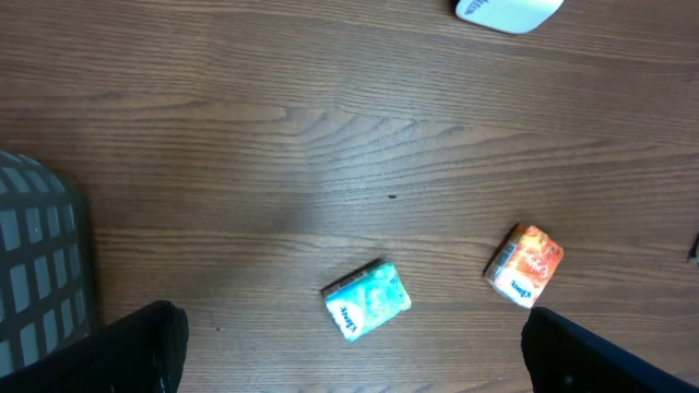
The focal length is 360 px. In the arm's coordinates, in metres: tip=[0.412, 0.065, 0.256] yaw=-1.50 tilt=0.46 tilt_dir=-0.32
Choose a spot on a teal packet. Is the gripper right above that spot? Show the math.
Teal packet: at (367, 298)
Going straight down, the gripper lands at: (301, 221)
Gap right in the image ≈ 0.062 m
Gap up in the image ≈ -0.072 m
Image right, in the arm's axes = (cos(yaw), sin(yaw)) = (cos(-1.50), sin(-1.50)) = (0.071, -0.997)
Image up, in the arm's axes = (-sin(yaw), cos(yaw)) = (0.997, 0.071)
Move = gap right × image right + gap up × image up = 0.062 × (0.071, -0.997) + (-0.072) × (0.997, 0.071) = (-0.067, -0.067) m
Goal = tip + move = (0.412, 0.065) + (-0.067, -0.067) = (0.345, -0.002) m
Length of the move = √((-0.067)² + (-0.067)²) = 0.095 m
Lined up (within 0.02 m)? 0.095 ≥ 0.02, so no
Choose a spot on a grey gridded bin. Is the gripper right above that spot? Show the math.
Grey gridded bin: at (47, 289)
Going straight down, the gripper lands at: (301, 221)
Gap right in the image ≈ -0.171 m
Gap up in the image ≈ -0.034 m
Image right, in the arm's axes = (cos(yaw), sin(yaw)) = (cos(-1.50), sin(-1.50)) = (0.071, -0.997)
Image up, in the arm's axes = (-sin(yaw), cos(yaw)) = (0.997, 0.071)
Move = gap right × image right + gap up × image up = -0.171 × (0.071, -0.997) + (-0.034) × (0.997, 0.071) = (-0.046, 0.168) m
Goal = tip + move = (0.412, 0.065) + (-0.046, 0.168) = (0.366, 0.233) m
Length of the move = √((-0.046)² + 0.168²) = 0.174 m
Lined up (within 0.02 m)? 0.174 ≥ 0.02, so no
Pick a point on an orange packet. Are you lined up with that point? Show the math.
Orange packet: at (520, 271)
Going straight down, the gripper lands at: (301, 221)
Gap right in the image ≈ 0.224 m
Gap up in the image ≈ -0.051 m
Image right, in the arm's axes = (cos(yaw), sin(yaw)) = (cos(-1.50), sin(-1.50)) = (0.071, -0.997)
Image up, in the arm's axes = (-sin(yaw), cos(yaw)) = (0.997, 0.071)
Move = gap right × image right + gap up × image up = 0.224 × (0.071, -0.997) + (-0.051) × (0.997, 0.071) = (-0.035, -0.227) m
Goal = tip + move = (0.412, 0.065) + (-0.035, -0.227) = (0.377, -0.162) m
Length of the move = √((-0.035)² + (-0.227)²) = 0.230 m
Lined up (within 0.02 m)? 0.230 ≥ 0.02, so no
